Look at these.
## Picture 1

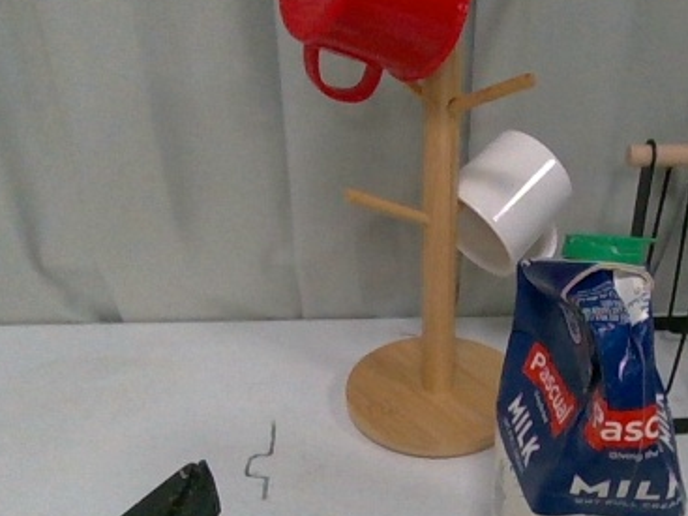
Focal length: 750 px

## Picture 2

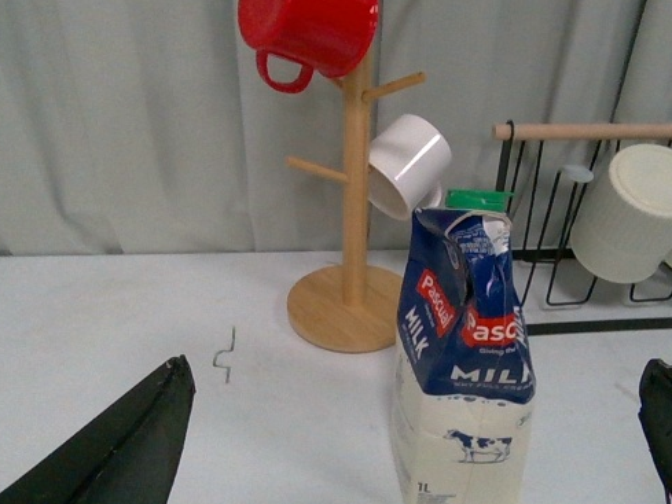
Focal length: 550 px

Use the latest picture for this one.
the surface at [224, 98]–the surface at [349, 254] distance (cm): 18.2
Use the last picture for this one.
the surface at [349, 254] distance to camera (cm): 48.2
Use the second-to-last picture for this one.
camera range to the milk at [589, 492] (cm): 27.2
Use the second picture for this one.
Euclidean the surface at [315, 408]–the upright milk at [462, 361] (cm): 17.6
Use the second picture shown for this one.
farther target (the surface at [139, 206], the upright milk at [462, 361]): surface at [139, 206]
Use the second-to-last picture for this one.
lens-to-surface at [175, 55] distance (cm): 49.8
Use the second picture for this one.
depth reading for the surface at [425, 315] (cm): 30.5
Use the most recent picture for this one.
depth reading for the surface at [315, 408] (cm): 42.5
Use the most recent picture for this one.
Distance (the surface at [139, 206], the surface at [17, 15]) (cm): 19.5
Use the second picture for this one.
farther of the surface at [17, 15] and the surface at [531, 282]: surface at [531, 282]
